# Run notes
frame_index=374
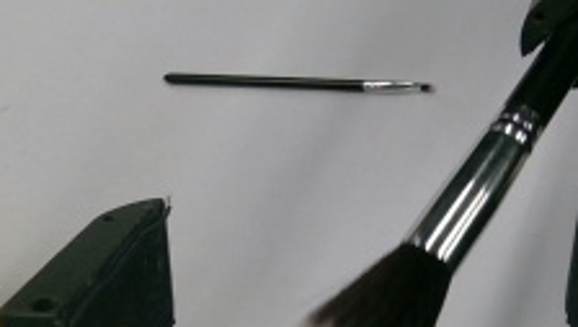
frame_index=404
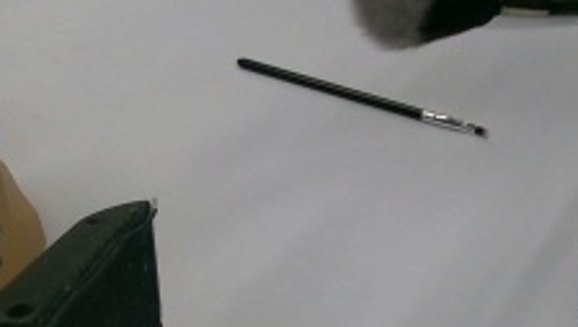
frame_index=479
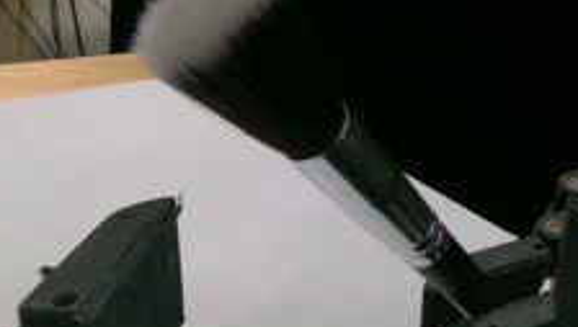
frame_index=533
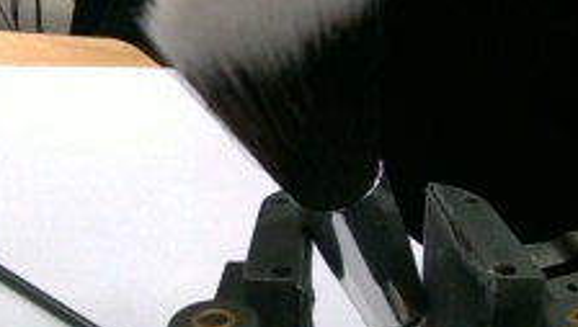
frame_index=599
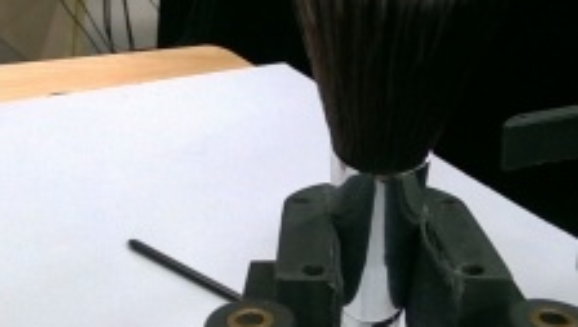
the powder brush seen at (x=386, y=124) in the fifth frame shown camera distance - 8 centimetres
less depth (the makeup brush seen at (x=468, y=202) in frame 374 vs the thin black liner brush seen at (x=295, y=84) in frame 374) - the makeup brush
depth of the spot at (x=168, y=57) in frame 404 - 35 centimetres
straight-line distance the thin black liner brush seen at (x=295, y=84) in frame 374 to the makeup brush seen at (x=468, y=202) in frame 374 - 20 centimetres
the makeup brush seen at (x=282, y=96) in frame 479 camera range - 8 centimetres
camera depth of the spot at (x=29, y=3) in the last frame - 174 centimetres
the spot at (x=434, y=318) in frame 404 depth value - 23 centimetres
